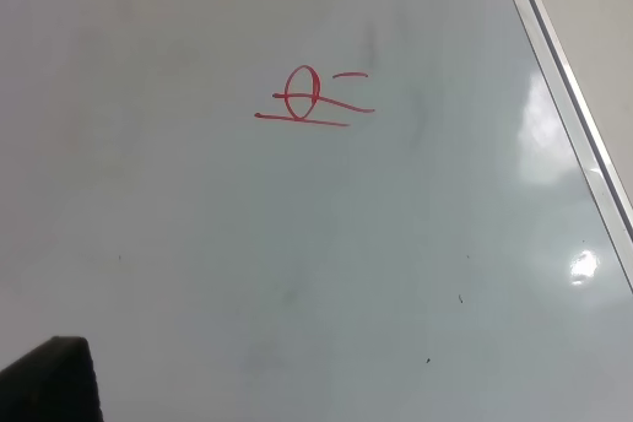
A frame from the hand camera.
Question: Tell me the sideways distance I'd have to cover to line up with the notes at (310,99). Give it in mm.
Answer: Estimate: 46 millimetres to the left.

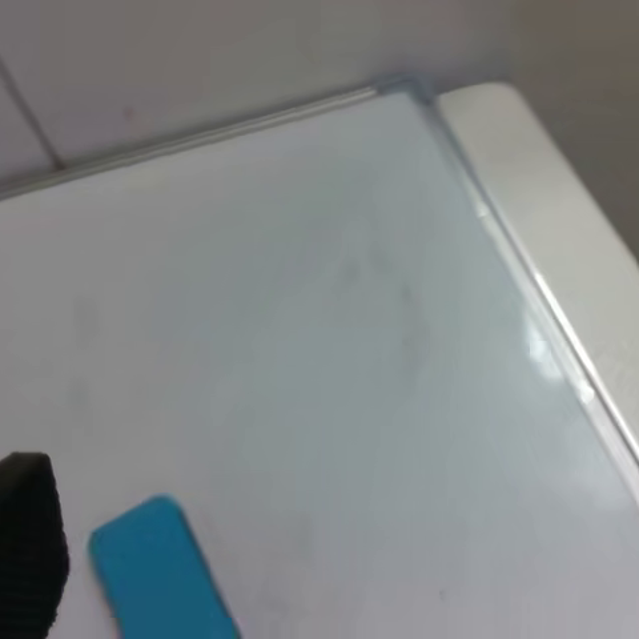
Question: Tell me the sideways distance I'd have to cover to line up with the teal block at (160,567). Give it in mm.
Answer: Estimate: 110 millimetres to the left.

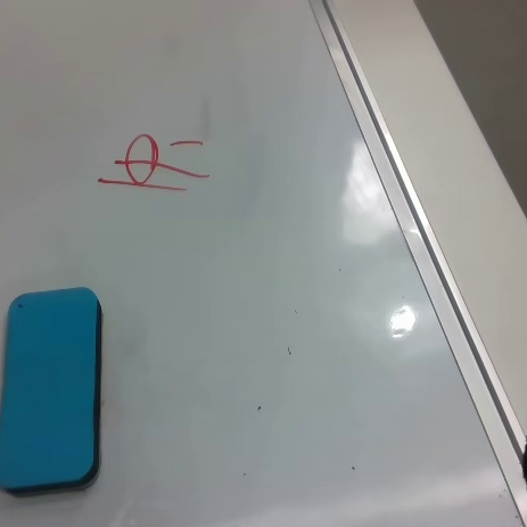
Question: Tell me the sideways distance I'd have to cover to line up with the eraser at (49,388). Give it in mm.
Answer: Estimate: 91 millimetres to the left.

